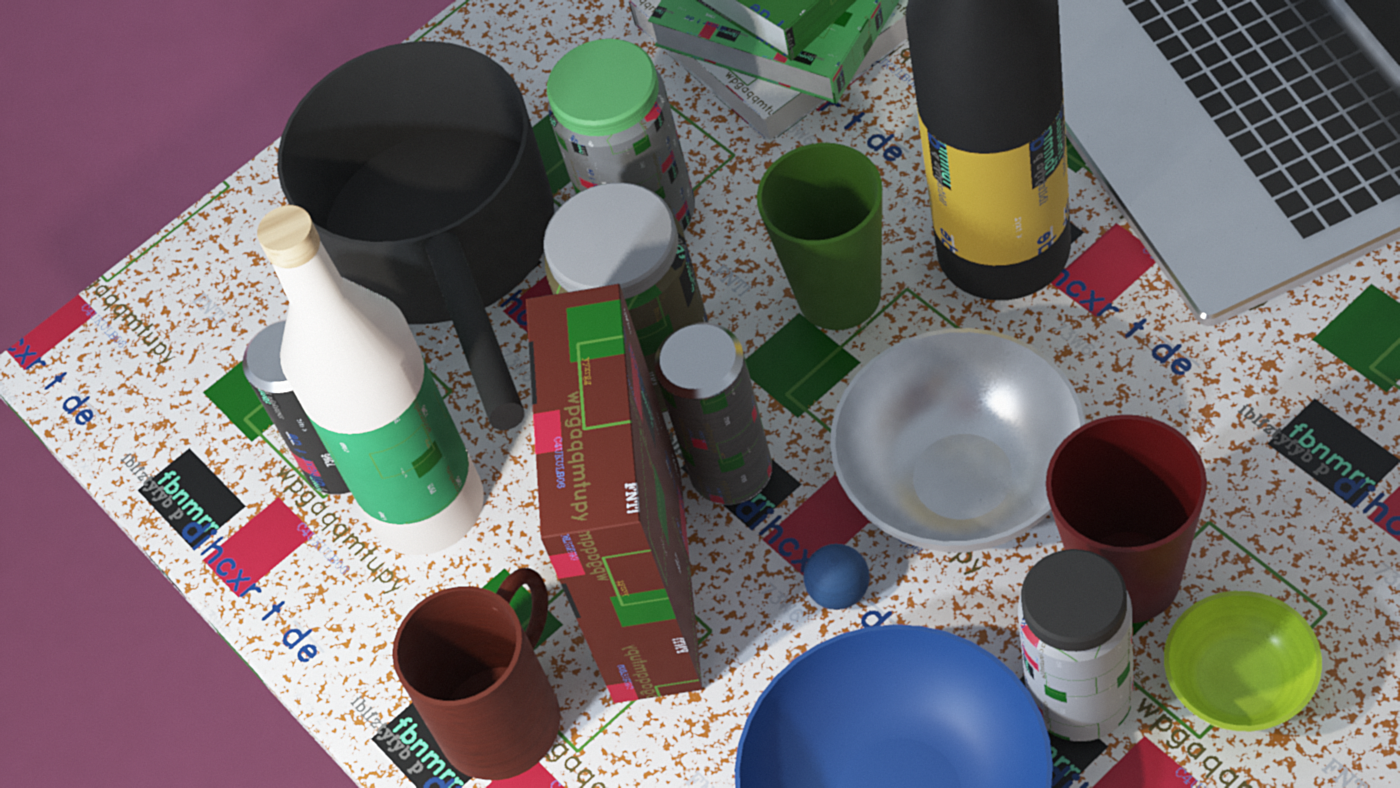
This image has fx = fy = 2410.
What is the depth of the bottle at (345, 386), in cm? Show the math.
Real span ≈ 7.4 cm
Endpoints: (304, 409), (417, 347)
Apparent span = sqrt((417 - 304)^2 + (409 - 347)^2) = 129 px
Distance from the camera = focal length * real span / apparent span = 2410 * 7.4 / 129 = 138.2 cm
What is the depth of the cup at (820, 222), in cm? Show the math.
Real span ≈ 12.3 cm
Endpoints: (820, 143), (820, 327)
Apparent span = 327 - 143 = 184 px
Distance from the camera = focal length * real span / apparent span = 2410 * 12.3 / 184 = 161.1 cm
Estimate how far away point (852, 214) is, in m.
1.548
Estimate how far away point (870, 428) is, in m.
1.494
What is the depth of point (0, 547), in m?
2.470
